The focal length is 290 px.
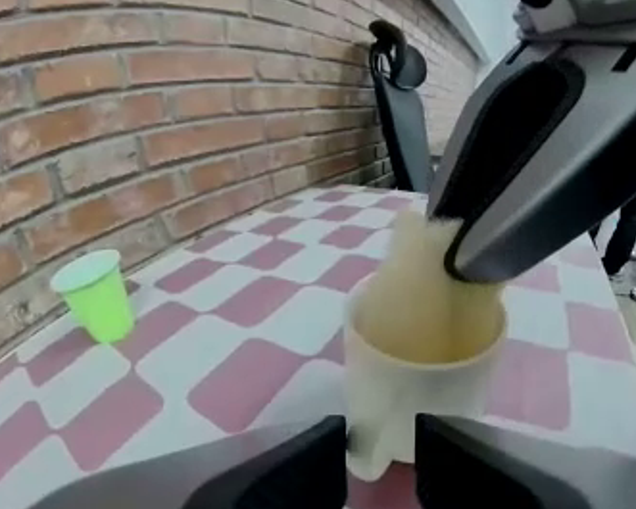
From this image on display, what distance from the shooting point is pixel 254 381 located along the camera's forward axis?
0.735 feet

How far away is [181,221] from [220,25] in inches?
13.44

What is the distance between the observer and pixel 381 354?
0.11m

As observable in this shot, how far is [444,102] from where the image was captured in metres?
1.56

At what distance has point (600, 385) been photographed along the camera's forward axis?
152 millimetres

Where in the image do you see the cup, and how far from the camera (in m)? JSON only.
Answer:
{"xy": [423, 373], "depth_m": 0.106}

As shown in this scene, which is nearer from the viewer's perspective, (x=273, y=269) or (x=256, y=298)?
(x=256, y=298)

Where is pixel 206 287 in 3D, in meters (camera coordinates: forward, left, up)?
(0.364, 0.139, -0.039)

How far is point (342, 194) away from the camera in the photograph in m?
0.67

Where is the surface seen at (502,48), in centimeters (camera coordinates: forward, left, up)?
(214.9, -165.5, 205.4)

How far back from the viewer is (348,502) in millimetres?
132

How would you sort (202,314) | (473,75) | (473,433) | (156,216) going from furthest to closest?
(473,75) → (156,216) → (202,314) → (473,433)

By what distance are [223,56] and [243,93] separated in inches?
2.93

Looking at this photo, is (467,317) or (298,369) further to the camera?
(298,369)

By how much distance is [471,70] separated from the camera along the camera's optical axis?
2.02 m

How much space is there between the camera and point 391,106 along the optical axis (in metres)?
0.62

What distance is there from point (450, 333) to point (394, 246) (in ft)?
0.15

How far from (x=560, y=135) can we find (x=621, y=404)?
0.747 feet
